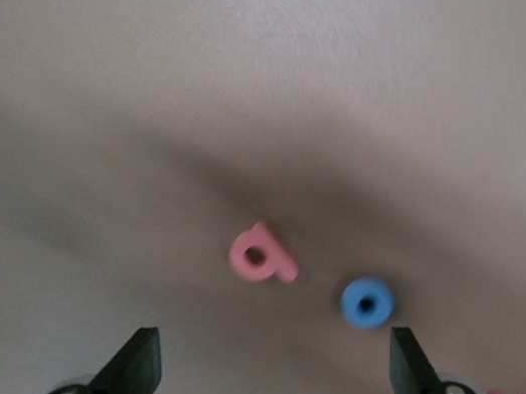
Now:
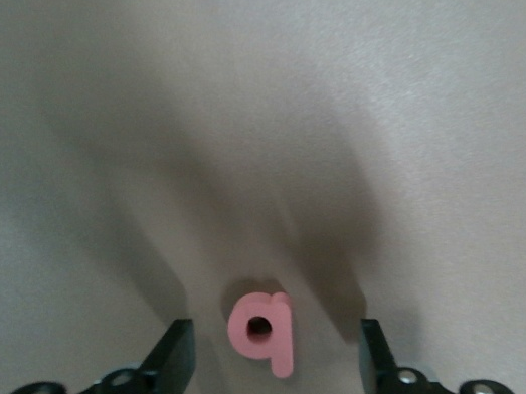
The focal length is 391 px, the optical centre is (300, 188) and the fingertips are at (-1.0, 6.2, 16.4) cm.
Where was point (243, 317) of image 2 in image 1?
[238, 254]
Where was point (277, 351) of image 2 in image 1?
[279, 264]
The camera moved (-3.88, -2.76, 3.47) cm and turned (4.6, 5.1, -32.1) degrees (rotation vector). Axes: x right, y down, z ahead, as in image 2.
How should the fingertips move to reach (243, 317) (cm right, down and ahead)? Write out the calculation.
In image 1: (238, 254)
Lens distortion: small
Corrected for the turn = (238, 254) rotated by (-4.6, -5.1, 32.1) degrees = (167, 232)
Parallax in y = 232 - 317 = -85 px
Pixels from centre = 232 - 188 = 44 px
Depth = (focal length * move down - pixels from centre * move ahead) / parallax = (391 * (-2.76) - 44 * 3.47) / (-85) = (-1079.16 - 152.68) / (-85) = -1231.84 / (-85) = 14.5 cm
Right of the camera = (x - centre x) * depth / focal length = (243 - 300) * 14.5 / 391 = -2.1 cm
Down from the camera = (y - centre y) * depth / focal length = (317 - 188) * 14.5 / 391 = 4.8 cm
From the fingertips = (right, down, depth) - fingertips = (-2.1, 4.8, 14.5) - (-1.0, 6.2, 16.4) = (-1.1, -1.4, -1.9) cm
If I closed now, would that point be between the fingertips? maybe
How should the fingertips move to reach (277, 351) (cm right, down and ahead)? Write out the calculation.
In image 1: (279, 264)
Lens distortion: small
Corrected for the turn = (279, 264) rotated by (-4.6, -5.1, 32.1) degrees = (198, 263)
Parallax in y = 263 - 351 = -88 px
Pixels from centre = 263 - 188 = 75 px
Depth = (focal length * move down - pixels from centre * move ahead) / parallax = (391 * (-2.76) - 75 * 3.47) / (-88) = (-1079.16 - 260.25) / (-88) = -1339.41 / (-88) = 15.2 cm
Right of the camera = (x - centre x) * depth / focal length = (277 - 300) * 15.2 / 391 = -0.9 cm
Down from the camera = (y - centre y) * depth / focal length = (351 - 188) * 15.2 / 391 = 6.3 cm
From the fingertips = (right, down, depth) - fingertips = (-0.9, 6.3, 15.2) - (-1.0, 6.2, 16.4) = (0.1, 0.1, -1.2) cm
If I closed now, would that point be between the fingertips? yes
